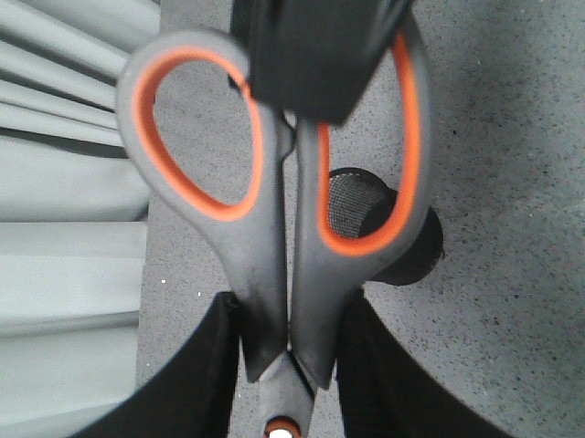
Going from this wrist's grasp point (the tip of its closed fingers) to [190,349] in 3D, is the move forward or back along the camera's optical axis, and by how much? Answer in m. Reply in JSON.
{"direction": "back", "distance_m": 0.032}

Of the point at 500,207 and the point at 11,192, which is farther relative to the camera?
the point at 11,192

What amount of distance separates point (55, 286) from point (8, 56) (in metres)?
0.29

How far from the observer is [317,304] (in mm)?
105

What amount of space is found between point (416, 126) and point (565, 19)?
1.135ft

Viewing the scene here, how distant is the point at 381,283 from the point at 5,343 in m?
0.42

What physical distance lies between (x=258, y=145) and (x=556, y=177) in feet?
1.04

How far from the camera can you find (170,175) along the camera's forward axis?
0.325ft

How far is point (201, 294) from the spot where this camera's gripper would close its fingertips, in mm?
462

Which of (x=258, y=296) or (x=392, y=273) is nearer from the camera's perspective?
(x=258, y=296)

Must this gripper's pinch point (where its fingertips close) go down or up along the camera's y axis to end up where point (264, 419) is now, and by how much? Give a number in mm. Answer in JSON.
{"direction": "down", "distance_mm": 23}

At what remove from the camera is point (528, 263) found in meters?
0.34

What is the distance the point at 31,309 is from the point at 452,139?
0.49m

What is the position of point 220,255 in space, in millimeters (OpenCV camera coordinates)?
(-17, 13, 104)

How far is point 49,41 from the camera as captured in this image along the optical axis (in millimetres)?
611

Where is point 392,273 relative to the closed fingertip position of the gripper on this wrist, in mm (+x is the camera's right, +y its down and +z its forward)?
(85, 29, 270)

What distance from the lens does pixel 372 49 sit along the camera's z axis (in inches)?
3.18

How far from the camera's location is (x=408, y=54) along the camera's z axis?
0.09 m

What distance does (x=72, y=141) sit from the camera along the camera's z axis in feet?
2.04

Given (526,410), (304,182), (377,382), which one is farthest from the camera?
(526,410)

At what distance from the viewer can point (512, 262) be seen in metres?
0.35

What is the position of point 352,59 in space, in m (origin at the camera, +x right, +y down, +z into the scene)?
(0.011, -0.026, 0.082)

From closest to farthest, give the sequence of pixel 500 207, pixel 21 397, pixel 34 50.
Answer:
pixel 500 207
pixel 21 397
pixel 34 50

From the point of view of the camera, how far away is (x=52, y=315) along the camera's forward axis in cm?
53.8

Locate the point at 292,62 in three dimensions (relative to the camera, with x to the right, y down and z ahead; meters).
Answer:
(0.000, -0.026, 0.085)

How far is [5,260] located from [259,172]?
1.645 feet

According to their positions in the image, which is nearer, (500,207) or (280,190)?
(280,190)
